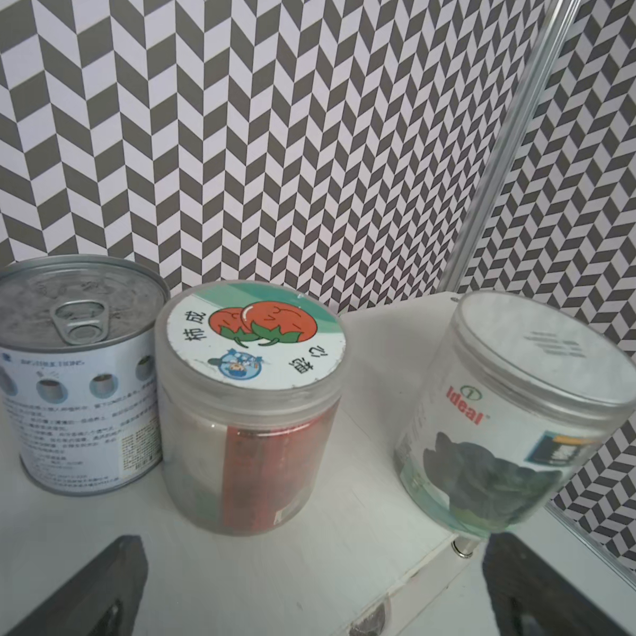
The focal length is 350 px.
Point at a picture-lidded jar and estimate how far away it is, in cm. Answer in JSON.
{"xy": [251, 356], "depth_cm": 14.1}
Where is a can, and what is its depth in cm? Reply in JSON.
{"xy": [60, 316], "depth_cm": 14.6}
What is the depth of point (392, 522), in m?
0.196
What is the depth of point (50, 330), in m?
0.140
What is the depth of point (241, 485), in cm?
15.2
